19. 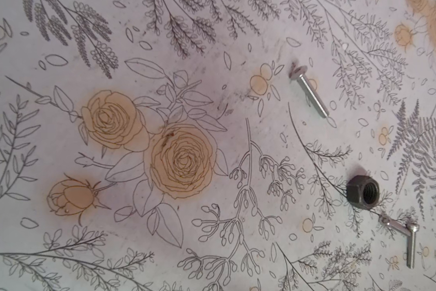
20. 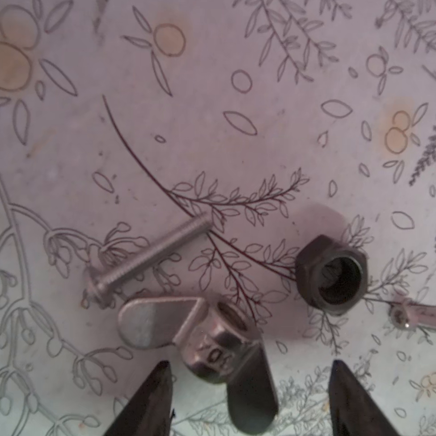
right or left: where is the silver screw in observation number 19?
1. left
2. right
2.
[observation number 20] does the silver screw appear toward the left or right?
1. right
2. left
2.
